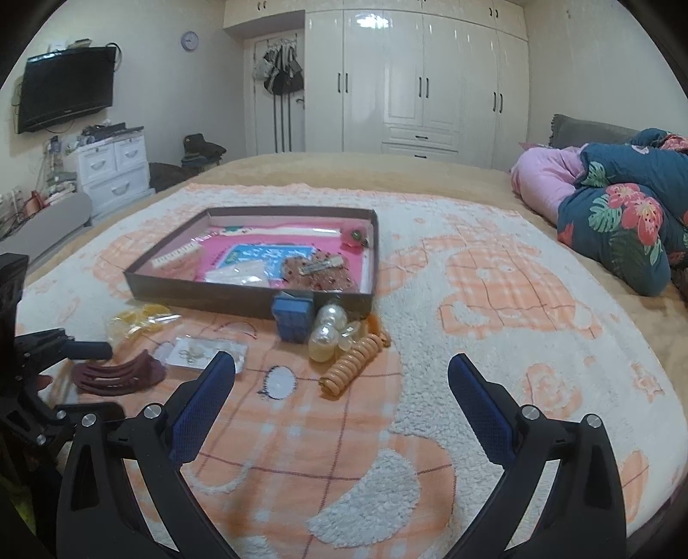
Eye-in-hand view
### Looking at this photo, is the spot at (306, 464) or the spot at (234, 192) farther from where the picture was taken?
The spot at (234, 192) is further.

### How distant is the spot at (222, 151) from the spot at (243, 118)?
The distance is about 1.16 meters.

### Which is farther out, the spot at (262, 129) or the spot at (222, 151)?
The spot at (262, 129) is more distant.

